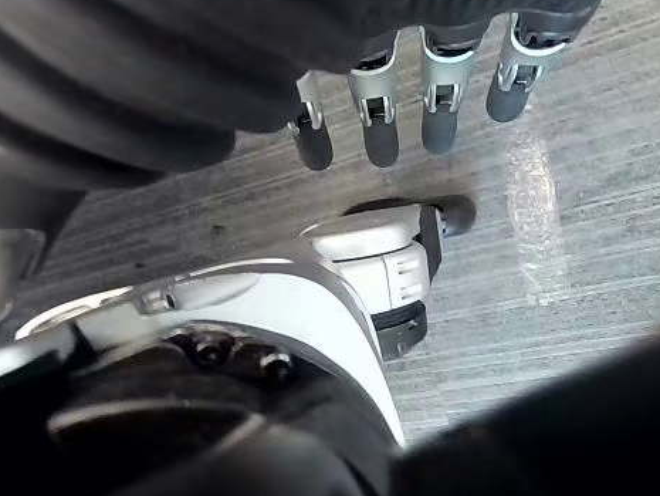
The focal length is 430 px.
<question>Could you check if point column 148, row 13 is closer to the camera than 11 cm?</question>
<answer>Yes.</answer>
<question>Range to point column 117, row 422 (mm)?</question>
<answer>64 mm.</answer>
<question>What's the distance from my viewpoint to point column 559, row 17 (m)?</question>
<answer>0.103 m.</answer>
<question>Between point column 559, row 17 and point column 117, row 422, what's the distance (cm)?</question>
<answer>12.5 cm.</answer>
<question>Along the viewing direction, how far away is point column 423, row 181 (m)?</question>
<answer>0.579 m.</answer>
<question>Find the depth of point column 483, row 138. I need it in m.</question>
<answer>0.551 m.</answer>
